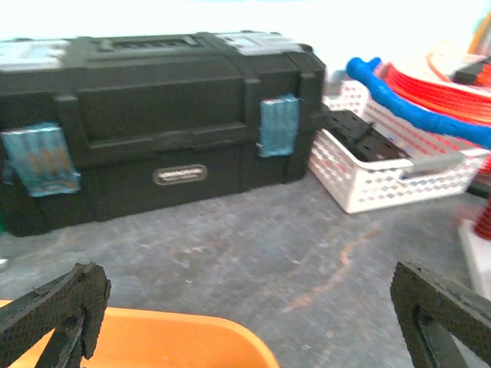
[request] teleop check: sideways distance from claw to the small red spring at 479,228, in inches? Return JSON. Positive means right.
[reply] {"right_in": 10.5}
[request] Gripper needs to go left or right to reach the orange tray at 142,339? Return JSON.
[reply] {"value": "left"}
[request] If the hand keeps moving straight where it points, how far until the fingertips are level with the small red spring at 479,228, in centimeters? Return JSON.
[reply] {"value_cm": 22.4}
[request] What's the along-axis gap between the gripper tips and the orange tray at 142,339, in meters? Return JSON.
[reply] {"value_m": 0.087}
